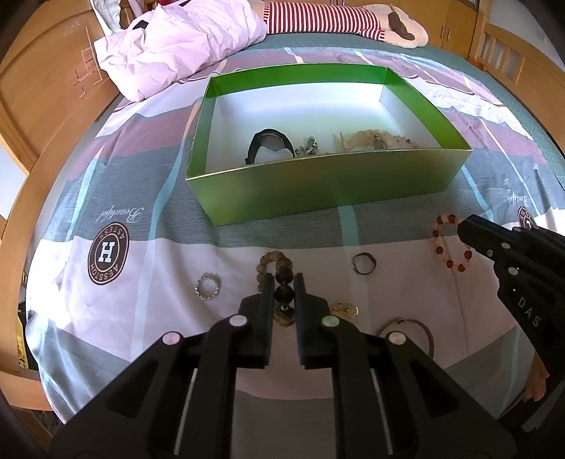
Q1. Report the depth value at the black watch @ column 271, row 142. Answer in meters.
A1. The distance between the lens and the black watch @ column 271, row 142 is 0.240 m.

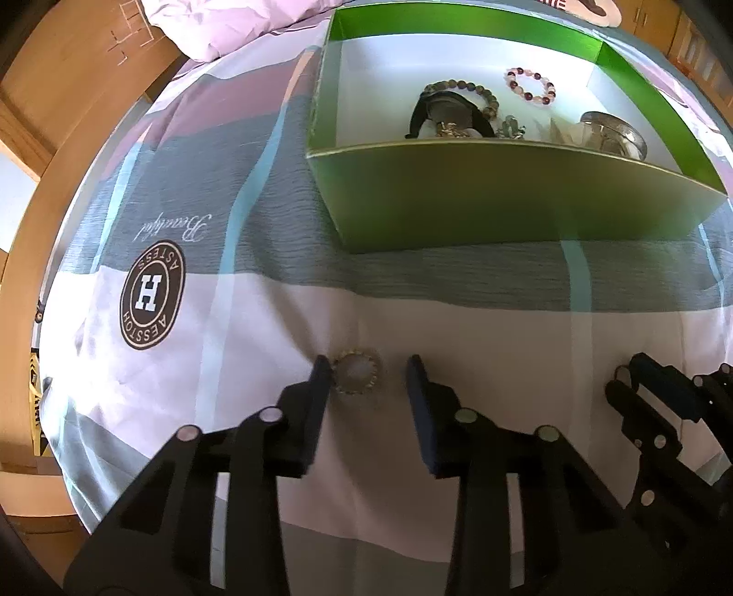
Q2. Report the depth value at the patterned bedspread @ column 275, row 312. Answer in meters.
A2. The distance between the lens and the patterned bedspread @ column 275, row 312 is 0.141 m.

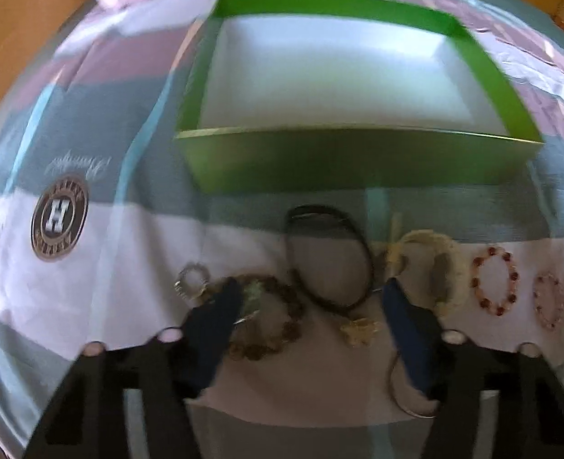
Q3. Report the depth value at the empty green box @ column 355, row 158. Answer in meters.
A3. The distance between the lens and the empty green box @ column 355, row 158 is 0.168 m.

